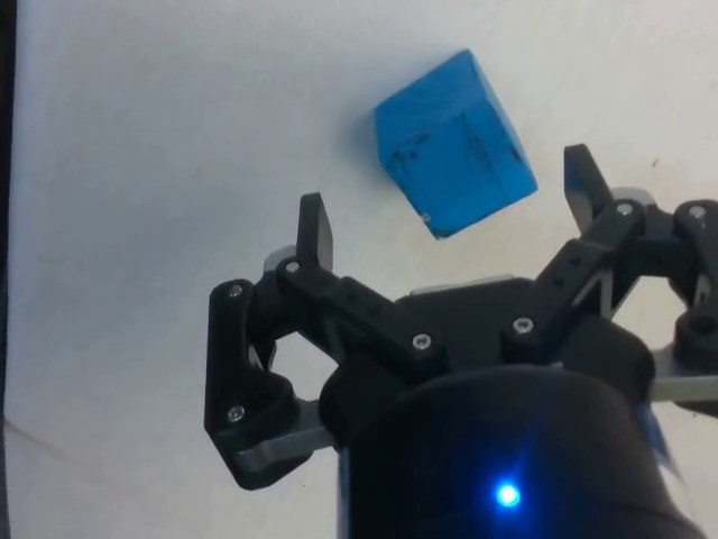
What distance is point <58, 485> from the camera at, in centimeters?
49.3 centimeters

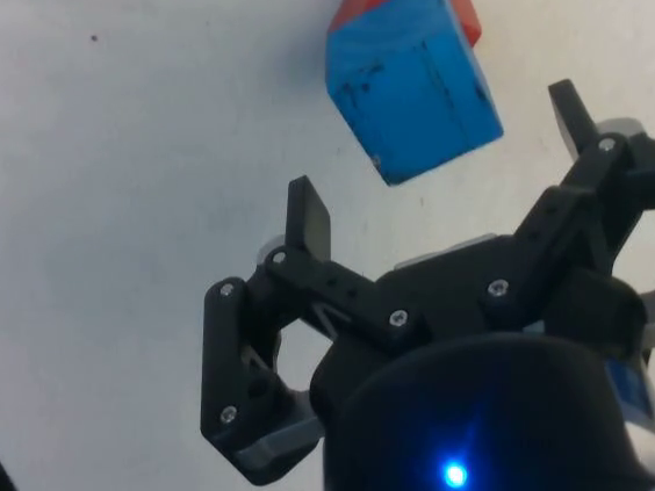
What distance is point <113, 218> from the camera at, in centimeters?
41.7 centimeters

